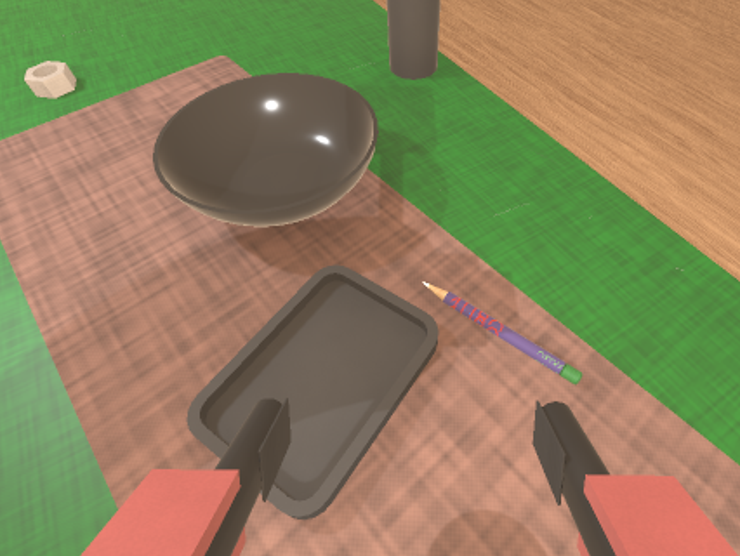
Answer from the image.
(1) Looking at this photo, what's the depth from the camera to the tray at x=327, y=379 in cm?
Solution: 24.1 cm
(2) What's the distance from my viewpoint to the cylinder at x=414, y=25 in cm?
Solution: 36.6 cm
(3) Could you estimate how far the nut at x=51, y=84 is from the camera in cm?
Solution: 41.7 cm
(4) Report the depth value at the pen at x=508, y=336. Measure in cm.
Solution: 24.1 cm
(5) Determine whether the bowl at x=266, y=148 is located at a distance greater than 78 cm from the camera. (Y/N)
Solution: N
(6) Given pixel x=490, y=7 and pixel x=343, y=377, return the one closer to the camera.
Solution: Pixel x=343, y=377
